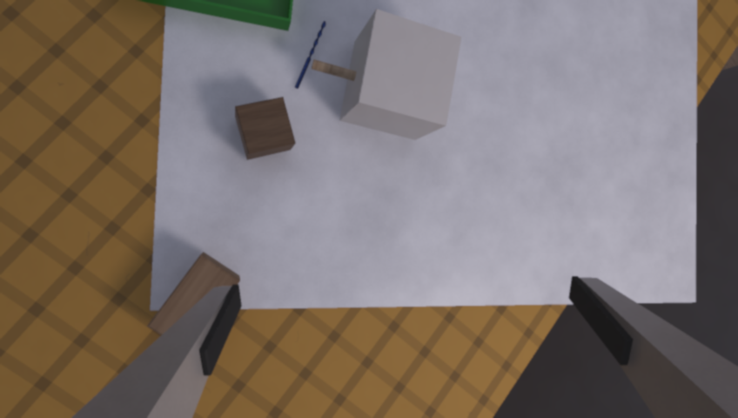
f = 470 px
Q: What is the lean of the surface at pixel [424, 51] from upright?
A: ~90 deg
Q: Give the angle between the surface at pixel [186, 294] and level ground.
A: ~0 deg
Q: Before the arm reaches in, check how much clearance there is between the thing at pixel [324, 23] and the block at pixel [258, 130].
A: ~1.9cm
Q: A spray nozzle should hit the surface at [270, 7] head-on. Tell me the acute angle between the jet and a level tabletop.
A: ~90 deg
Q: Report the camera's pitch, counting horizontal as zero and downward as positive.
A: ~74 deg
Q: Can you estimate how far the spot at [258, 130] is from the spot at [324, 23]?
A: ~10.5cm
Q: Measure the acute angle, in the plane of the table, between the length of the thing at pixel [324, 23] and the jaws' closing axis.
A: ~66 deg
